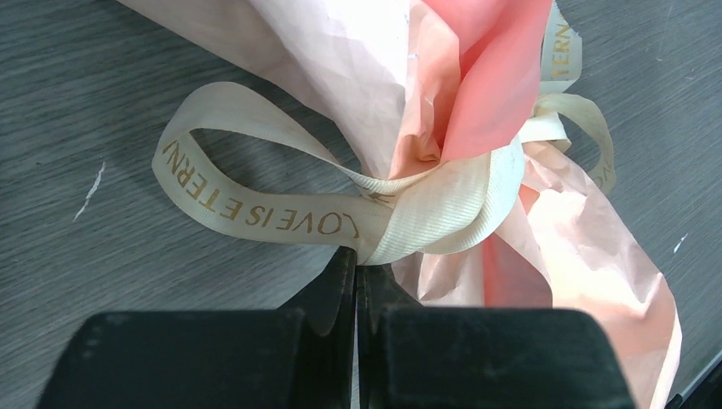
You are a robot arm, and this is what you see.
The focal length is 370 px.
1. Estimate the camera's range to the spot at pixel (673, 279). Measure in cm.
About 33.8 cm.
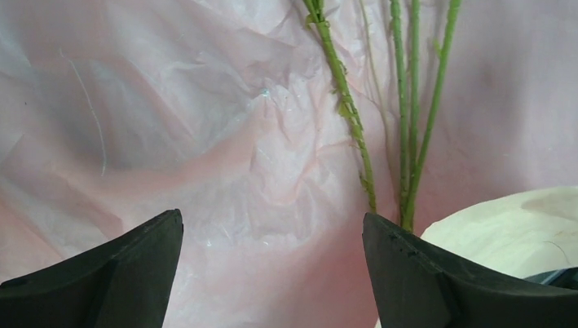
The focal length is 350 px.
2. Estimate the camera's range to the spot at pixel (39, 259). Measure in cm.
About 17.8 cm.
